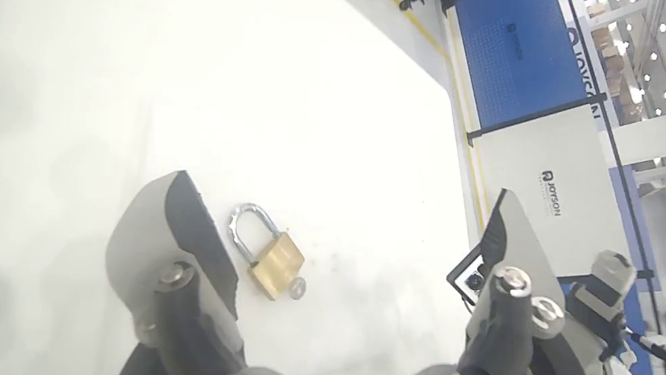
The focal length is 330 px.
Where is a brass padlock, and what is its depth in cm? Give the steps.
Pixel: (275, 268)
Endpoints: (250, 264), (289, 238)
Size in pixels = √((289 - 250)² + (264 - 238)²) = 47 px
True size ≈ 4.0 cm
Distance from the camera = focal length · true size / size in pixels = 330 · 4.0 / 47 = 28.1 cm
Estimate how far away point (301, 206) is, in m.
0.30
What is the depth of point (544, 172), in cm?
267.5
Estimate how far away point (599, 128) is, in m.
2.47
